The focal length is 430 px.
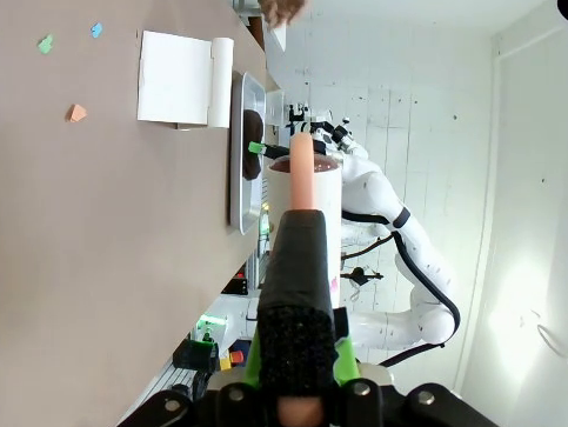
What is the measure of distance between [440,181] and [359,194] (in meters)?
3.108

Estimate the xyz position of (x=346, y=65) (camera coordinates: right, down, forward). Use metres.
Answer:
(0.593, -1.386, 3.818)

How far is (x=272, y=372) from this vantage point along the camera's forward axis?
103 millimetres

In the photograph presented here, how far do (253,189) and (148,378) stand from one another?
27.18 inches

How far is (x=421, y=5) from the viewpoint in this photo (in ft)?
10.604

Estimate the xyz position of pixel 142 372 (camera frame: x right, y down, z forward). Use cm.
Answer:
(-17.6, 20.2, 49.4)

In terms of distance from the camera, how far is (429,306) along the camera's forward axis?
1099mm

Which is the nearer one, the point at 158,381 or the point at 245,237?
the point at 158,381

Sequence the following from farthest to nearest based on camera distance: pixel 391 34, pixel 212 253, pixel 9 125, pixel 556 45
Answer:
pixel 391 34 > pixel 556 45 > pixel 212 253 > pixel 9 125

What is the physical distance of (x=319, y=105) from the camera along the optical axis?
3916 mm

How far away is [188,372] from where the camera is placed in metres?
1.080

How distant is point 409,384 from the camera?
4060mm

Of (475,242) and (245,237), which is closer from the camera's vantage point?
(245,237)

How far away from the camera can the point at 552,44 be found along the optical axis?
250.4 centimetres

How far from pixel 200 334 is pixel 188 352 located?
102 mm

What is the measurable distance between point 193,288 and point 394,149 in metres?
3.434

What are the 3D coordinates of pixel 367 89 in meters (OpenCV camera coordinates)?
(0.784, -1.145, 3.815)

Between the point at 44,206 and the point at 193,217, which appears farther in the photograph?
the point at 193,217

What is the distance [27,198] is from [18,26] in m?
0.124

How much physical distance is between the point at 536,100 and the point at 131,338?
10.965 feet

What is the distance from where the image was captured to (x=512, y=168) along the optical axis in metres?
3.283

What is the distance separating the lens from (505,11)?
9.582 ft

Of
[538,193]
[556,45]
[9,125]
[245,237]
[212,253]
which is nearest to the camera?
[9,125]
